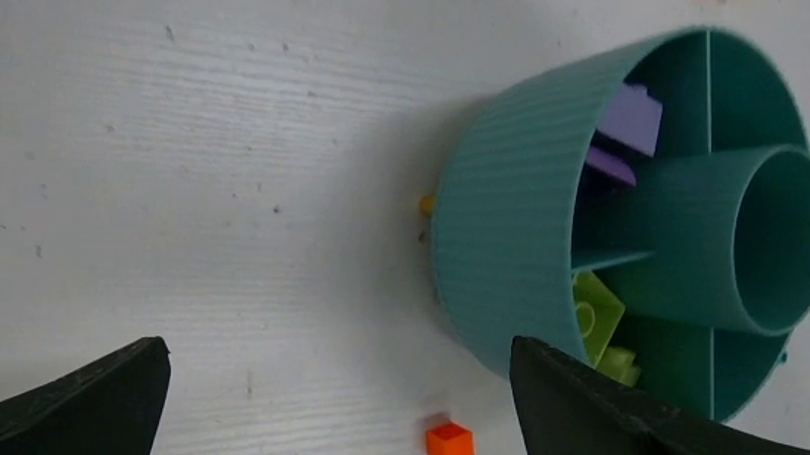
Two claims: the small orange brick seen at (x=449, y=443) is to the left of the purple brick seen at (x=634, y=115), or the small orange brick seen at (x=449, y=443) is to the right of the purple brick seen at (x=634, y=115), from the camera's view. Which direction appears in the true claim: left or right? Left
If the gripper moved left, as seen from its wrist camera, would that carry it toward the small orange brick seen at (x=449, y=443)? No
When the gripper slides sideways to push the purple brick seen at (x=634, y=115), which side of the gripper trails, left or right, from the camera's view? Left
Looking from the bottom of the picture upward, is the small orange brick seen at (x=449, y=443) seen later than the purple brick seen at (x=634, y=115)? No
